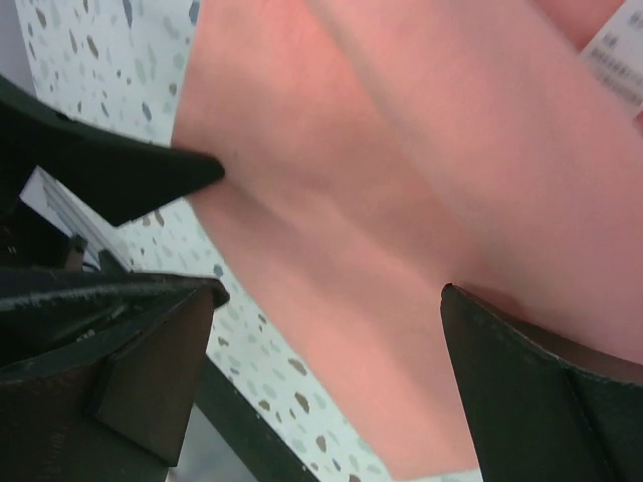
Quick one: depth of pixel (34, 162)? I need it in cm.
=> Roughly 19.3 cm
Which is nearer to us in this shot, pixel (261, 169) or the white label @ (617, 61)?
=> The white label @ (617, 61)
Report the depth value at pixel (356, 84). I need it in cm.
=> Roughly 15.3 cm
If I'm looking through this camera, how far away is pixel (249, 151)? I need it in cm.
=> Roughly 19.9 cm
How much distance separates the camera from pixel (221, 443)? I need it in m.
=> Roughly 0.487 m
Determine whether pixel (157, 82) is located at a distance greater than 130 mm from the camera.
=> Yes
